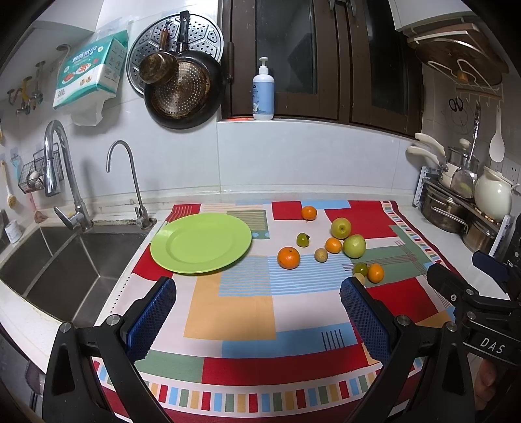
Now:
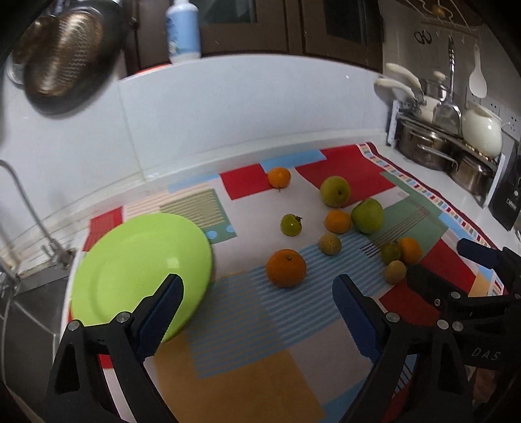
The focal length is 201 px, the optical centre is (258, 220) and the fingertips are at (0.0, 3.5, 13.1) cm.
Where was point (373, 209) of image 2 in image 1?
[356, 240]
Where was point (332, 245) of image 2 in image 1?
[321, 254]
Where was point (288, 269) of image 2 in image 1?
[288, 256]
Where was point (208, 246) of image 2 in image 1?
[251, 239]
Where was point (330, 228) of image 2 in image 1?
[327, 248]
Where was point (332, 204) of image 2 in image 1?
[336, 236]
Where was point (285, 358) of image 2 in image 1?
[268, 299]
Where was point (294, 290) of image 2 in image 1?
[289, 271]
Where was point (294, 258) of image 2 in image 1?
[293, 252]
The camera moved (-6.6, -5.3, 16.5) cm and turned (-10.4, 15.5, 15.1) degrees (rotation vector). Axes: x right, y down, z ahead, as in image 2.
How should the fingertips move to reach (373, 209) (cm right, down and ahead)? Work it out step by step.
Match in image 1: (356, 240)
Lens distortion: large, but it mostly cancels out here
Without the rotation = (356, 240) rotated by (10.4, -15.5, -15.1) degrees = (293, 186)
Shift in x = 293 − 373 = -80 px
Pixels from centre = 293 − 258 = 35 px
Depth = (focal length × move right − pixels from centre × move ahead) / shift = (201 × (-6.6) − 35 × 16.5) / (-80) = (-1326.6 − 577.5) / (-80) = -1904.1 / (-80) = 23.8 cm
Right of the camera ≈ 15.6 cm
Down from the camera ≈ -1.6 cm
From the fingertips = (right, down, depth) − fingertips = (15.6, -1.6, 23.8) − (0.0, 3.5, 13.1) = (15.6, -5.1, 10.7) cm
Is that point where the fingertips would close? no
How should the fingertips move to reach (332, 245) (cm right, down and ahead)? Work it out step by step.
Match in image 1: (321, 254)
Lens distortion: small
Without the rotation = (321, 254) rotated by (10.4, -15.5, -15.1) degrees = (266, 207)
Shift in x = 266 − 332 = -66 px
Pixels from centre = 266 − 258 = 8 px
Depth = (focal length × move right − pixels from centre × move ahead) / shift = (201 × (-6.6) − 8 × 16.5) / (-66) = (-1326.6 − 132) / (-66) = -1458.6 / (-66) = 22.1 cm
Right of the camera ≈ 8.7 cm
Down from the camera ≈ 2.8 cm
From the fingertips = (right, down, depth) − fingertips = (8.7, 2.8, 22.1) − (0.0, 3.5, 13.1) = (8.7, -0.7, 9.0) cm
Is that point where the fingertips would close? no
